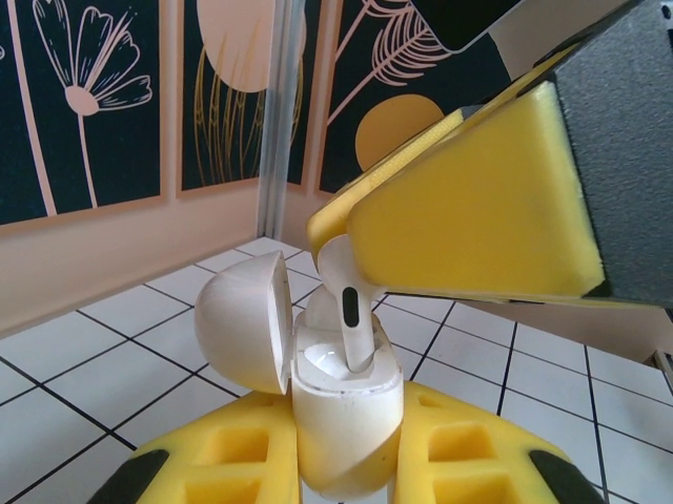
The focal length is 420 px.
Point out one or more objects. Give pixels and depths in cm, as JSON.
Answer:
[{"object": "white charging case", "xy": [347, 420], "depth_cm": 6.6}]

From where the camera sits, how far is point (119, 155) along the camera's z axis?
0.561 meters

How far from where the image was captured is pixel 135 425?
0.370 metres

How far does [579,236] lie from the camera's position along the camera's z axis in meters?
0.061

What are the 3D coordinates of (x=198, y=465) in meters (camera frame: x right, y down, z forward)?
(-0.020, 0.031, 0.060)

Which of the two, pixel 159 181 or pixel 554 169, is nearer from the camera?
pixel 554 169

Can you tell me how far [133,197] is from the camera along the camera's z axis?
599 mm

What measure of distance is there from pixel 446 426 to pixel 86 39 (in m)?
0.585

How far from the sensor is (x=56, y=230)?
1.684 feet

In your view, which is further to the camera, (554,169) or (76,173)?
(76,173)

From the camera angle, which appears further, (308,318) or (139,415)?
(139,415)

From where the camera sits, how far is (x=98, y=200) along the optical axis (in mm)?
552

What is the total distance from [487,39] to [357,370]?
2.340ft

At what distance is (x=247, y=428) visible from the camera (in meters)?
0.069

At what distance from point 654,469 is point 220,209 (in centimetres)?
71.3

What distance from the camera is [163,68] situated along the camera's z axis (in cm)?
58.2

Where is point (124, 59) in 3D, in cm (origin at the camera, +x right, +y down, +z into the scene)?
(-26.9, -25.1, 52.9)

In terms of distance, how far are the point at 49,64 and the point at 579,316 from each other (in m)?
0.816
